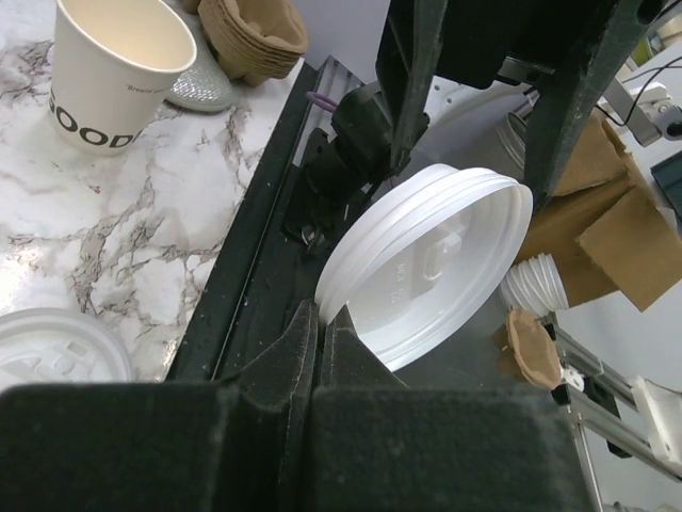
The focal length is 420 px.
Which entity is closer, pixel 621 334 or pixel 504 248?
pixel 504 248

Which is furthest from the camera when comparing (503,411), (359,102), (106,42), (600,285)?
(600,285)

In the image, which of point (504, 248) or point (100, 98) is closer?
point (504, 248)

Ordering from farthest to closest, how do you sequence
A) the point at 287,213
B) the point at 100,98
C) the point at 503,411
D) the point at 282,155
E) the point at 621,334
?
the point at 621,334
the point at 282,155
the point at 287,213
the point at 100,98
the point at 503,411

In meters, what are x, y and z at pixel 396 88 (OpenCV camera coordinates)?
(0.025, -0.080, 0.193)

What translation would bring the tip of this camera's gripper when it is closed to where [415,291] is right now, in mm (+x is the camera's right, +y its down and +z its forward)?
(36, -6, 25)

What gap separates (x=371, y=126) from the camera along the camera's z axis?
1.312 ft

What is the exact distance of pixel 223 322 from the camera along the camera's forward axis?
13.64 inches

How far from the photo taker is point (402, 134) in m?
0.162

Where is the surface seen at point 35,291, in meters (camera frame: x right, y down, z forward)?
(-0.199, 0.020, 0.266)

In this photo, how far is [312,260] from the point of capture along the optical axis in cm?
44.3

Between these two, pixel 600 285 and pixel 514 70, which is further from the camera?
pixel 600 285

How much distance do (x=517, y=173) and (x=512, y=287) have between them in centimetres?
17.7

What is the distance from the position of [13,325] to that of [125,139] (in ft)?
0.537

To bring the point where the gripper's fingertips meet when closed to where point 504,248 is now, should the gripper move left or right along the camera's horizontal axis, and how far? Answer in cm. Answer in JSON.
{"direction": "right", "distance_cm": 6.9}

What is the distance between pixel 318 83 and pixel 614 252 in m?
0.522

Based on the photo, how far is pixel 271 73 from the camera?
0.475 metres

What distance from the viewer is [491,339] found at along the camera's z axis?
23.74 inches

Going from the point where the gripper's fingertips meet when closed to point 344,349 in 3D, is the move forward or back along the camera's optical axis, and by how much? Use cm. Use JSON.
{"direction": "back", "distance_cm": 4.9}

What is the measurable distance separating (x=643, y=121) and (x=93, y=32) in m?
0.777

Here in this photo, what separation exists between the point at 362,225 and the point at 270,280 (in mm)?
284

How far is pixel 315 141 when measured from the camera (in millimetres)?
544

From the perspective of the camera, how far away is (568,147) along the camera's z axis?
6.26 inches

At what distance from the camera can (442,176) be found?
0.428 feet

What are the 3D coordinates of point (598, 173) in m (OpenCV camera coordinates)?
(0.374, -0.129, 0.607)

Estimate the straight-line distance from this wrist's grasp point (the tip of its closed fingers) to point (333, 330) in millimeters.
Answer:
34

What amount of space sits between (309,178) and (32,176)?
0.263m
